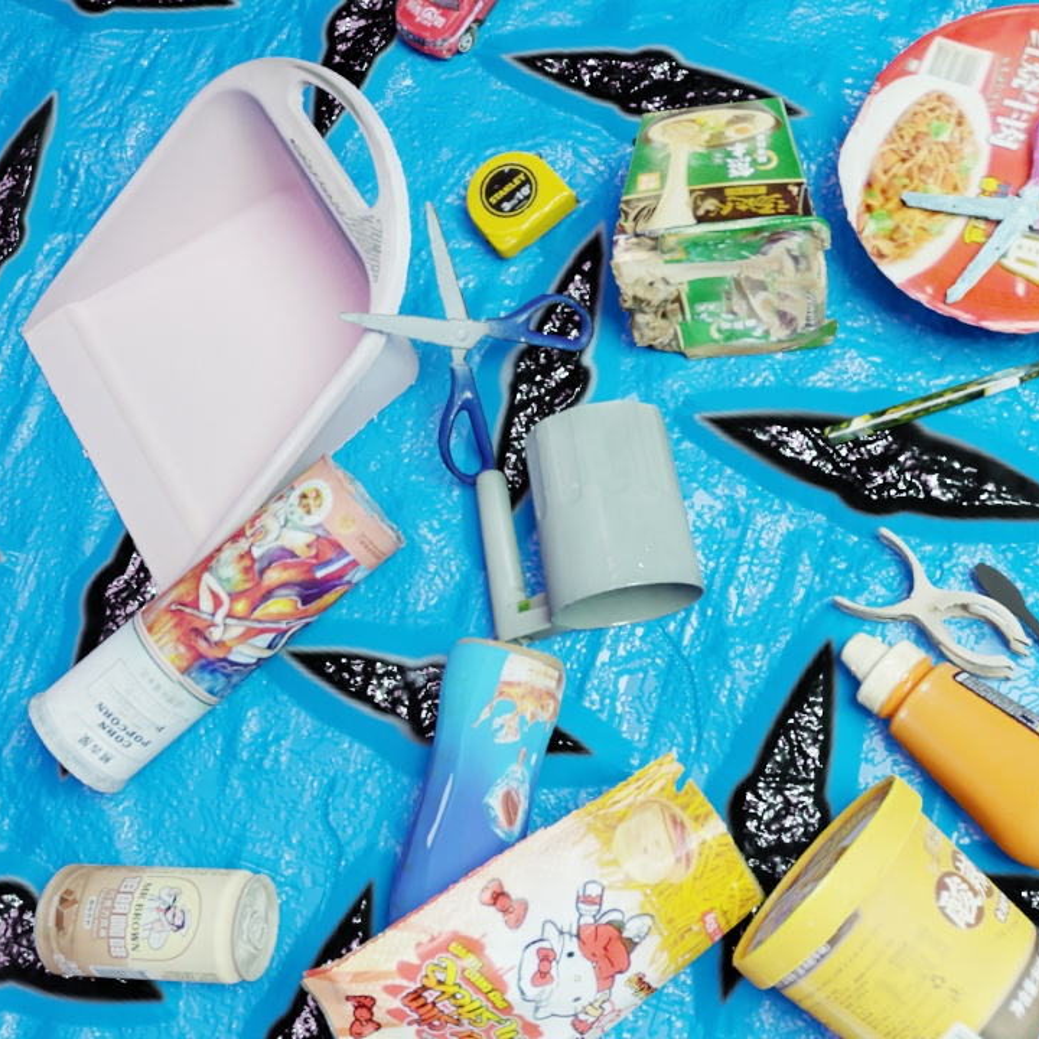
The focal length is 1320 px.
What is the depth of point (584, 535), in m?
0.68
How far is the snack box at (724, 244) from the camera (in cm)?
73.2
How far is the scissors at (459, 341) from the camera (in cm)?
72.9
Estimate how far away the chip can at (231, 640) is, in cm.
74.2
